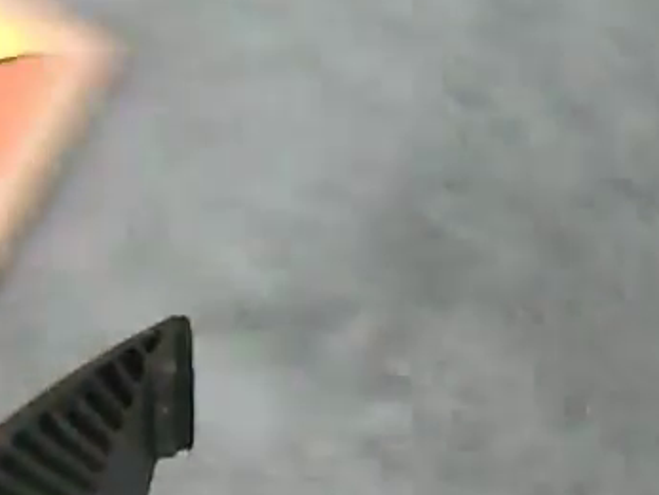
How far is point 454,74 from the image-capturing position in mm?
210

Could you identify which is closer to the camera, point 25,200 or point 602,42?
point 25,200

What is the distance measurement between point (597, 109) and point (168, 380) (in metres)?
0.147

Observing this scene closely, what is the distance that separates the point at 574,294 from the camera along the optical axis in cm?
22.6

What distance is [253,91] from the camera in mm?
197

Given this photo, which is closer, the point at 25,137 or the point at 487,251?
the point at 25,137

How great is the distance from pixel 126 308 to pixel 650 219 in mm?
132

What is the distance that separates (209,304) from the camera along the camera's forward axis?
0.200m

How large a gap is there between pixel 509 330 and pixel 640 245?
0.131 ft

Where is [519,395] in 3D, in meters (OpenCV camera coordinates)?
(0.046, 0.036, 0.225)

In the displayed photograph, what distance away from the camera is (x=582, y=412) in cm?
23.0

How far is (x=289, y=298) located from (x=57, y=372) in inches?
2.21

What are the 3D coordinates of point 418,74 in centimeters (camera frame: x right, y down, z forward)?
(2.1, -4.1, 20.7)

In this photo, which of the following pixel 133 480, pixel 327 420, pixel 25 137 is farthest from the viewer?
pixel 327 420

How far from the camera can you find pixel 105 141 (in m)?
0.189

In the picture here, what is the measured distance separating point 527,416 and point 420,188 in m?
0.064

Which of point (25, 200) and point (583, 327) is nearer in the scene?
point (25, 200)

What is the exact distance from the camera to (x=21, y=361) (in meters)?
0.190

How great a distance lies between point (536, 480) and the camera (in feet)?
0.751

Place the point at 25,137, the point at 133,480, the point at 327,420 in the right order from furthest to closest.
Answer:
the point at 327,420, the point at 25,137, the point at 133,480

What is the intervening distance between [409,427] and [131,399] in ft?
0.395

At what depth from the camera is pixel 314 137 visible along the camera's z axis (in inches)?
7.95

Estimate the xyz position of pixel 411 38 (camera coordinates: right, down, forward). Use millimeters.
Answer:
(19, -49, 205)
